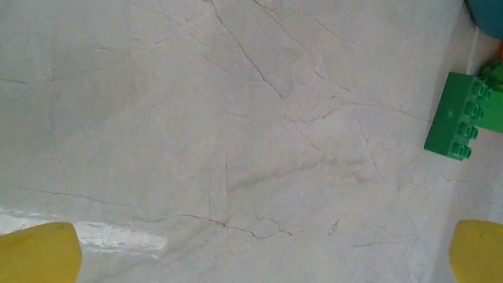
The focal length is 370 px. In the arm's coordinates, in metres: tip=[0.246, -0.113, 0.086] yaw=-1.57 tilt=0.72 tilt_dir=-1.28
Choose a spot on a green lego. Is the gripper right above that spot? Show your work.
Green lego: at (465, 95)
Where the gripper would land: (146, 156)
Offset right in the picture ≈ 0.233 m
Offset up in the picture ≈ -0.010 m (as if seen from straight overhead; perspective puts the point's pixel above the landing spot)
Picture right, in the arm's axes = (cos(yaw), sin(yaw)) = (cos(-1.57), sin(-1.57)) = (0.001, -1.000)
Picture up, in the arm's axes = (-sin(yaw), cos(yaw)) = (1.000, 0.001)
Move = offset right · picture right + offset up · picture up = 0.233 · (0.001, -1.000) + (-0.010) · (1.000, 0.001) = (-0.010, -0.233) m
Goal = tip + move = (0.246, -0.113) + (-0.010, -0.233) = (0.236, -0.346) m
Distance to move = √((-0.010)² + (-0.233)²) = 0.233 m
Lined up (within 0.02 m)? 0.233 ≥ 0.02, so no
